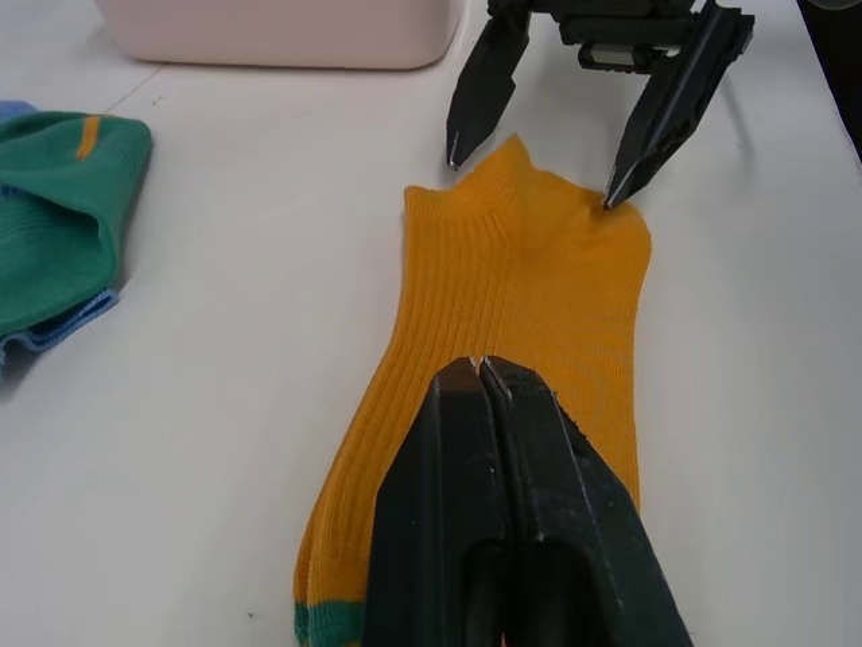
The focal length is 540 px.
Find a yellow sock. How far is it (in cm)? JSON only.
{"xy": [525, 275], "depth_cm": 19.0}
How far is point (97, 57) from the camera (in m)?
0.350
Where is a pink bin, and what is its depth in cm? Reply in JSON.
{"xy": [384, 34], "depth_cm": 29.5}
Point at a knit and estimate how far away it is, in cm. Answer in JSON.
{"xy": [73, 167], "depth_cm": 22.8}
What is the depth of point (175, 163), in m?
0.260
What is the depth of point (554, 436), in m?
0.069
